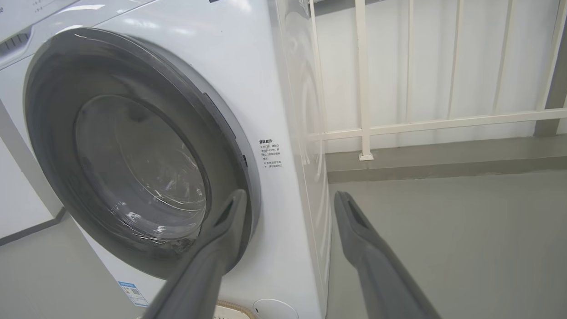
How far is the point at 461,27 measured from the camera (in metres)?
0.950

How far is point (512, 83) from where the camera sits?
1.033 meters

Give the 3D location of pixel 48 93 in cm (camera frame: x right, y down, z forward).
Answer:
(-39.7, -11.3, 37.4)

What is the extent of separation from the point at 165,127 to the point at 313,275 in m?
0.406

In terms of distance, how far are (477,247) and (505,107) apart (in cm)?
80.8

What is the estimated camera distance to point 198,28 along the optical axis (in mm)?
309

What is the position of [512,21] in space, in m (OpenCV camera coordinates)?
(0.919, -0.557, 0.896)

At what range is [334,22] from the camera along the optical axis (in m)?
1.142

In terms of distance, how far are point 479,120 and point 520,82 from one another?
0.234 metres

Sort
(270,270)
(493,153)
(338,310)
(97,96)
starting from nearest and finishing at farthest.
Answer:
(97,96) < (270,270) < (338,310) < (493,153)

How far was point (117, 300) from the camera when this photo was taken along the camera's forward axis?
0.732 metres

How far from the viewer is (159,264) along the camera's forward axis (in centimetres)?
47.6

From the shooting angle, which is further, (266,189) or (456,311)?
(456,311)

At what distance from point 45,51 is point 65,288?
999 mm

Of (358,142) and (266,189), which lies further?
(358,142)

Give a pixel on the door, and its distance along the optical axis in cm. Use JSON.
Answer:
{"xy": [51, 111], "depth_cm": 39.7}

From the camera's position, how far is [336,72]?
47.83 inches

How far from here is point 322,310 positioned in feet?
1.628
